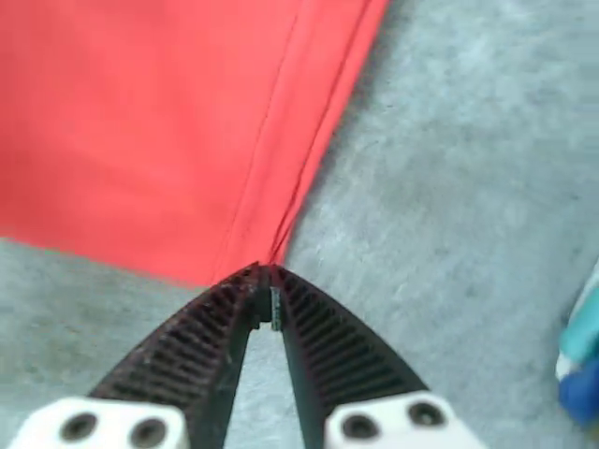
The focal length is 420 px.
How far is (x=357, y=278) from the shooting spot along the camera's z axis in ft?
0.583

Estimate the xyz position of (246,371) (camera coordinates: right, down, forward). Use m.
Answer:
(-0.023, 0.072, 0.202)

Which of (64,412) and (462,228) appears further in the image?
(462,228)

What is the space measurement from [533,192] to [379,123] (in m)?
0.064

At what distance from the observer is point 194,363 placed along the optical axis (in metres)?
0.089

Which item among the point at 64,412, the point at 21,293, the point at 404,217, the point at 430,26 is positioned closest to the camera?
the point at 64,412

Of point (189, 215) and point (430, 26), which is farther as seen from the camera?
point (189, 215)

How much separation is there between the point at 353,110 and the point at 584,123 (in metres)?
0.080

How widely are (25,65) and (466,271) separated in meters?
0.181

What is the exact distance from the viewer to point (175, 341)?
0.095 m

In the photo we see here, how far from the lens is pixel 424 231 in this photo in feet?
0.550

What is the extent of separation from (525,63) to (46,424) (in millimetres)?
162

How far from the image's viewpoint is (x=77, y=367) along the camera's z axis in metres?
0.204

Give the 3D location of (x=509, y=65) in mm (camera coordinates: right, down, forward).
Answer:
(71, -52, 142)

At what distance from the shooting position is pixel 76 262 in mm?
180

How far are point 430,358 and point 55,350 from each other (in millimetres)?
174

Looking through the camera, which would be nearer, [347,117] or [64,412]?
[64,412]

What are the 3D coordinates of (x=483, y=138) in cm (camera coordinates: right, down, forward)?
(6.7, -2.9, 15.2)

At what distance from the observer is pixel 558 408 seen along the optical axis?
203 mm

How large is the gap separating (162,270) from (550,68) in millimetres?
162

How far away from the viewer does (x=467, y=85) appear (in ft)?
0.476

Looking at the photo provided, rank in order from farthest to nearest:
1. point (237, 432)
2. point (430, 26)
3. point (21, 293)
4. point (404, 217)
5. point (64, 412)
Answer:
point (237, 432) → point (21, 293) → point (404, 217) → point (430, 26) → point (64, 412)

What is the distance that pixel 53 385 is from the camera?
0.210m
